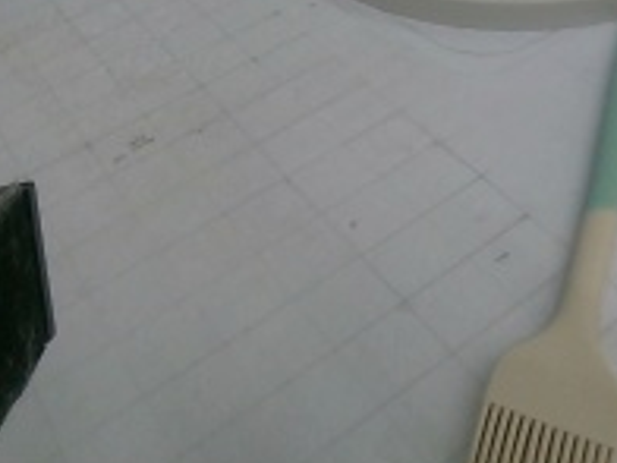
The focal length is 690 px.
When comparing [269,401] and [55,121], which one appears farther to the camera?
[55,121]

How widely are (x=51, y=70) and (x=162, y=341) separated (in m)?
0.14

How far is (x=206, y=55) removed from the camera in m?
0.26

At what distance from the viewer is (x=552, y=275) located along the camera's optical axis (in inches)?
7.50

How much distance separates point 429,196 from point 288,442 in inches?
3.36

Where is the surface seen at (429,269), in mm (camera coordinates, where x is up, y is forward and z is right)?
(-10, 195, 34)

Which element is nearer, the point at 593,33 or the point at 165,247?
the point at 165,247

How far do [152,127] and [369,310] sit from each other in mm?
107

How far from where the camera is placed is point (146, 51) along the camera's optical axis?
0.27 metres

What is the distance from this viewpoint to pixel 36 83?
0.866 feet

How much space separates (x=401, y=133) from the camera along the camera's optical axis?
228mm

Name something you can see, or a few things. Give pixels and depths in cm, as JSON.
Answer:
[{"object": "pastry brush", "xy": [583, 354], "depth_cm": 16.9}]

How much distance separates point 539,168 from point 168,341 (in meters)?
0.12

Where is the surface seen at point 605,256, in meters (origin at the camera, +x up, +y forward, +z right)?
(-0.007, 0.187, 0.081)

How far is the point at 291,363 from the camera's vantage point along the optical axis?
0.18 metres

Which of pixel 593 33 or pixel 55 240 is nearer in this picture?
pixel 55 240

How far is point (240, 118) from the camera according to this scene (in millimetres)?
240

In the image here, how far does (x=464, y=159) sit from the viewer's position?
21.8 centimetres
